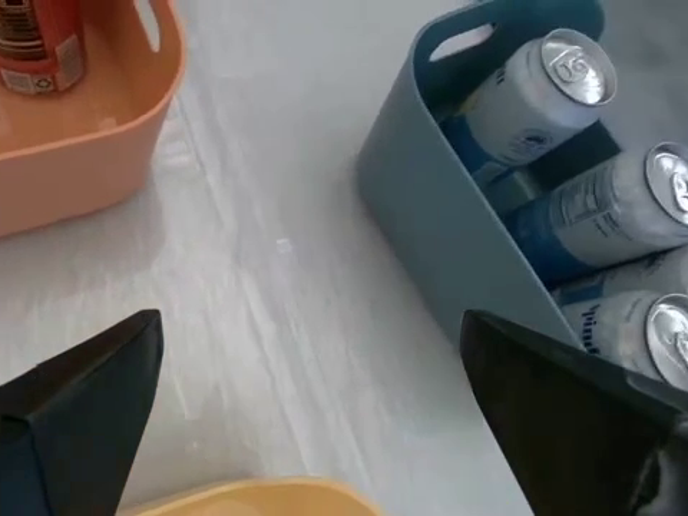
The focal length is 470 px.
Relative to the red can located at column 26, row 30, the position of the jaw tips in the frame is lower.
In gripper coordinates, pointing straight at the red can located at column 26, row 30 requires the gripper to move up.
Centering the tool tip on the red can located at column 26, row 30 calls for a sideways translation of 15.3 cm left.
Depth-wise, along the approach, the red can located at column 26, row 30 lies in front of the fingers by 19.5 cm.
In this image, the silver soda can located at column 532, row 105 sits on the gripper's right.
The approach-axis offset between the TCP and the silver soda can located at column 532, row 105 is 20.5 cm.
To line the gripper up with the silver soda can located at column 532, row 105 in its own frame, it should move 14.7 cm right and 4.5 cm up.
